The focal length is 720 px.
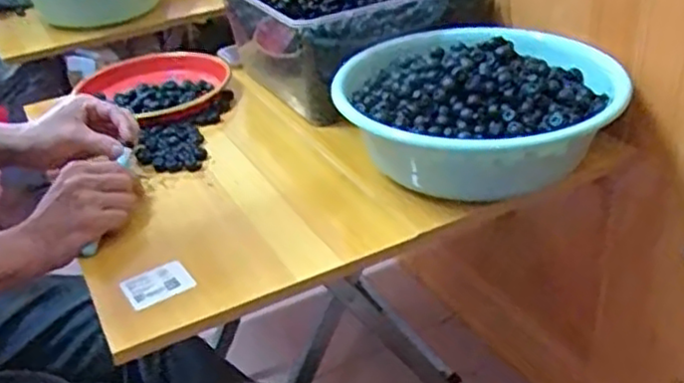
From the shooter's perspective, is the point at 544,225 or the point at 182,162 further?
the point at 544,225

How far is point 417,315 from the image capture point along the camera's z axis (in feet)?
4.517

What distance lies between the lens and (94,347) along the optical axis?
2.815 ft

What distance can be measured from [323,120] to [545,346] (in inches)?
20.79

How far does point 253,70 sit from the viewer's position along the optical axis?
1.100 meters

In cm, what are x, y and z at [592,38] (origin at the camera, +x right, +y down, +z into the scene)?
(29.2, -17.8, 84.1)

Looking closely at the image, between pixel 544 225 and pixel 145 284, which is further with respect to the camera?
pixel 544 225

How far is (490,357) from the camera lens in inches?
49.95

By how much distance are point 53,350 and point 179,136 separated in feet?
0.985

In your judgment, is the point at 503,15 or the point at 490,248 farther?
the point at 490,248

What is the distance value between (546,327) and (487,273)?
18.0 cm

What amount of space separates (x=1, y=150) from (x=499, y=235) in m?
0.809

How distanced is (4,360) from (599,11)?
0.792m

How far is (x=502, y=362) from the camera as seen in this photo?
125.3cm

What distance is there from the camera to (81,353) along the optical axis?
85.3 cm

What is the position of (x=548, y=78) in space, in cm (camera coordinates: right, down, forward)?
(21.2, -11.7, 74.4)

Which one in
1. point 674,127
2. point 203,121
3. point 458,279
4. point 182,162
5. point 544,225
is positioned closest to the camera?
point 674,127

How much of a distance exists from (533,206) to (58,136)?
0.756 metres

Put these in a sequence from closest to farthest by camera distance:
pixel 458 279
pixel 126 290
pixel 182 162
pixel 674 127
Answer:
pixel 126 290, pixel 674 127, pixel 182 162, pixel 458 279

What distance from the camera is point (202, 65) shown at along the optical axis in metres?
1.092

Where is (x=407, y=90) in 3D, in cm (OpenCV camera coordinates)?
(6.9, -10.6, 75.4)

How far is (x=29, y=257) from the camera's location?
0.673 metres

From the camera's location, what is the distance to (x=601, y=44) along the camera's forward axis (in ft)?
2.699
